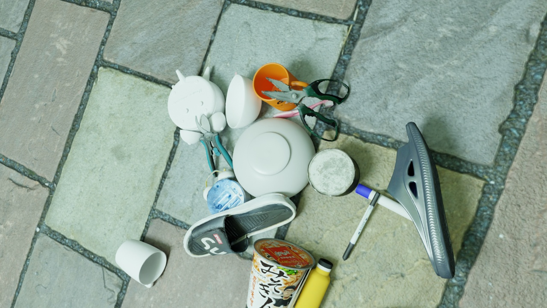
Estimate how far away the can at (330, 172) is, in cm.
76.0
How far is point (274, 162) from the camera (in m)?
0.77
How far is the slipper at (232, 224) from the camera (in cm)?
80.2
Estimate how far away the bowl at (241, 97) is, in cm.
84.3
